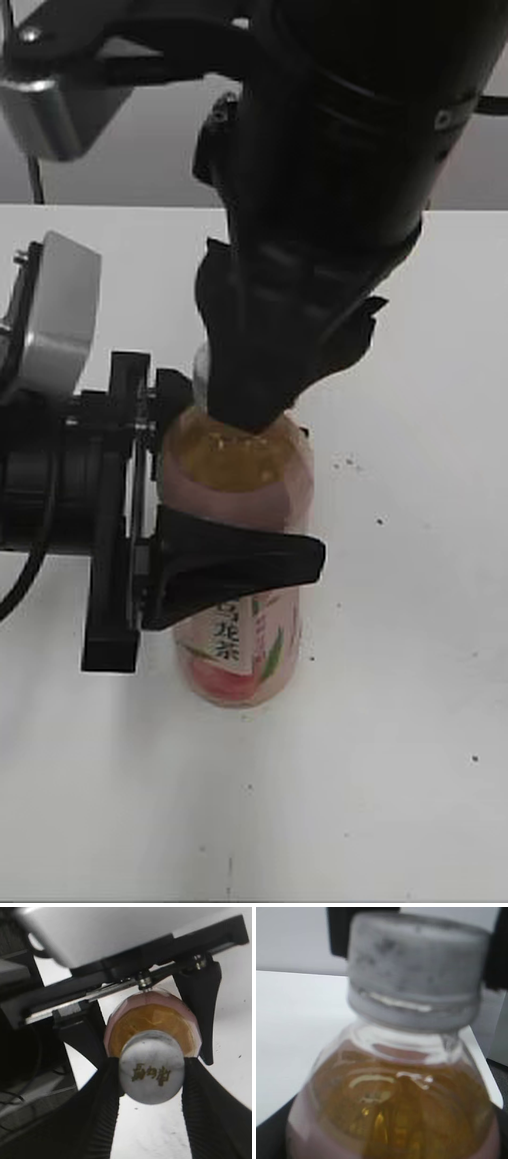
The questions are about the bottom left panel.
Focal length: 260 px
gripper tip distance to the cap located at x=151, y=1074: 1.1 cm
